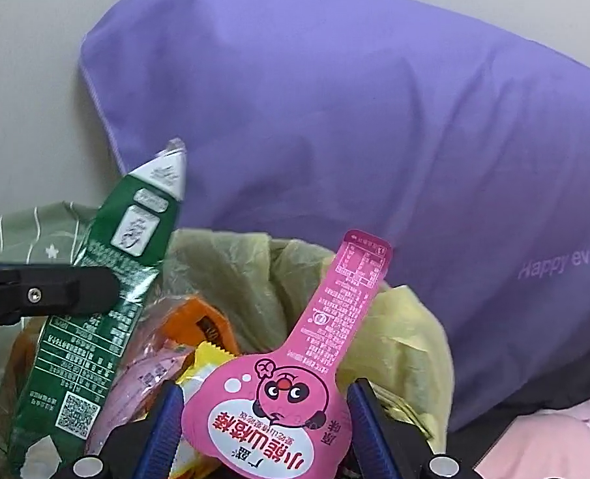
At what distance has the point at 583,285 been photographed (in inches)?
17.90

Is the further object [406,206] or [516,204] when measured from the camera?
[516,204]

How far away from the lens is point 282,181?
306 mm

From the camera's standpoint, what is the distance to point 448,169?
0.334 metres

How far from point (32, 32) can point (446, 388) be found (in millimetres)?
453

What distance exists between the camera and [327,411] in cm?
11.6

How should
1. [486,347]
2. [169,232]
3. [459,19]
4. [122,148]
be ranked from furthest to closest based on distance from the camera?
[486,347] → [459,19] → [122,148] → [169,232]

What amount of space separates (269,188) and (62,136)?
0.806ft

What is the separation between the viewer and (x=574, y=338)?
18.43 inches

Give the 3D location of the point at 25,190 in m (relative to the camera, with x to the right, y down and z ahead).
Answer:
(-0.300, -0.064, 0.380)

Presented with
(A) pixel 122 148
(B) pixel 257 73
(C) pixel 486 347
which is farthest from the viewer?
(C) pixel 486 347

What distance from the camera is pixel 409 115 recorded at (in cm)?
31.5

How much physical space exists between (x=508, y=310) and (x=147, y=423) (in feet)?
1.489

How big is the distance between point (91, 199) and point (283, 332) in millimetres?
309

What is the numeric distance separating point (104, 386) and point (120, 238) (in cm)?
6.1

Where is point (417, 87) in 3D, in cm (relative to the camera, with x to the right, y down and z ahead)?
(10.4, -13.0, 31.6)

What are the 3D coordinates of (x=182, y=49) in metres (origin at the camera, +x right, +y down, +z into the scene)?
(-0.090, -0.161, 0.301)

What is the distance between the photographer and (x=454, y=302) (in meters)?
0.396

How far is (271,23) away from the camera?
0.303 m

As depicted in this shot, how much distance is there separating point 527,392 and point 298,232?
1.452 feet

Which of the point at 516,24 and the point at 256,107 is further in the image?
the point at 516,24

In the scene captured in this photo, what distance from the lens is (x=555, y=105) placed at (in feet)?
1.266

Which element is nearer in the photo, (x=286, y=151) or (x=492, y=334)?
(x=286, y=151)
